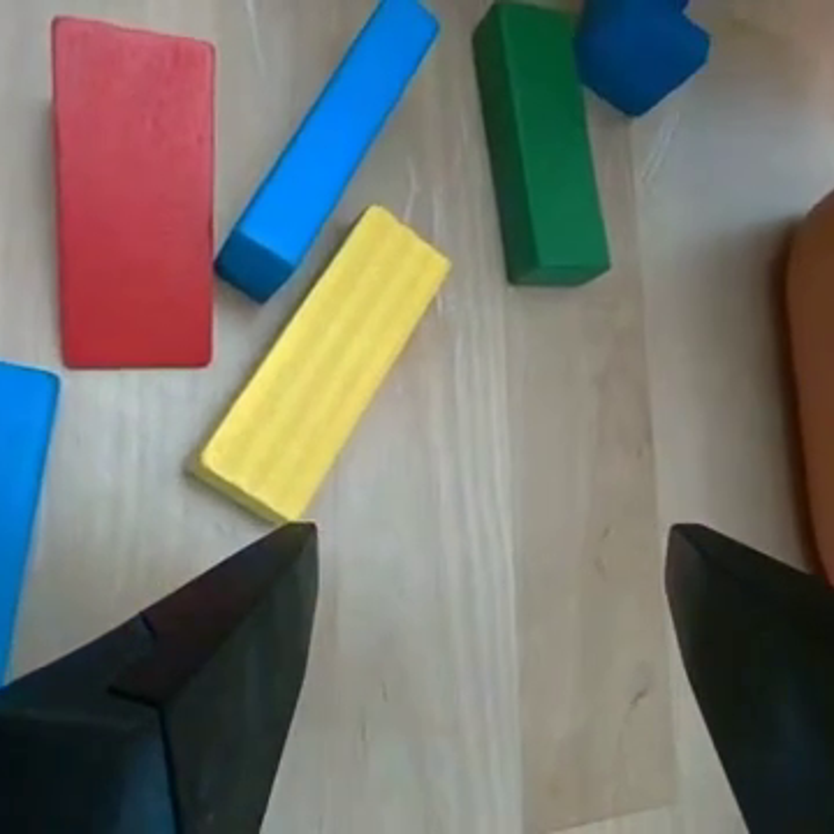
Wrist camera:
If the photo were rotated 180 degrees, which side of the yellow bar would the red block at (130, 188) be on, right or left? Answer: Right
Which way would a fan aimed from the red block at (130, 188) at the yellow bar push the air, left or right as seen by the camera? Answer: Right
Scrolling through this picture from its upper end, which of the yellow bar or the red block at (130, 188) do you come across first? Answer: The red block
